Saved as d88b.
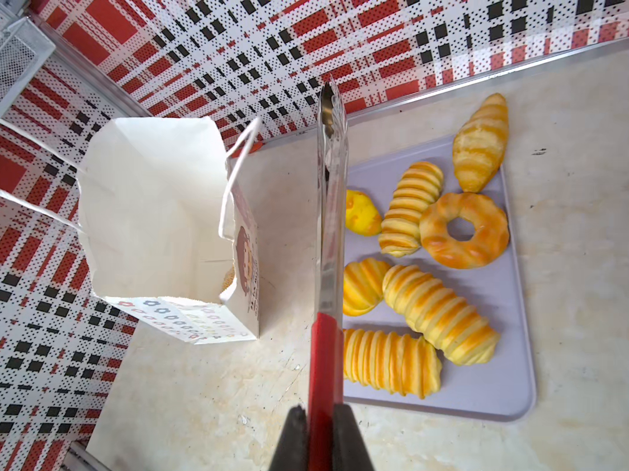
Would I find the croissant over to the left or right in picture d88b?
Right
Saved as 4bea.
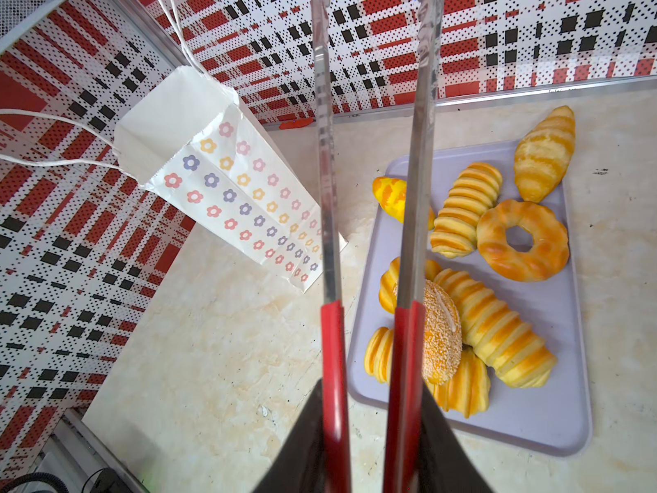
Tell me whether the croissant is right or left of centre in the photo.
Right
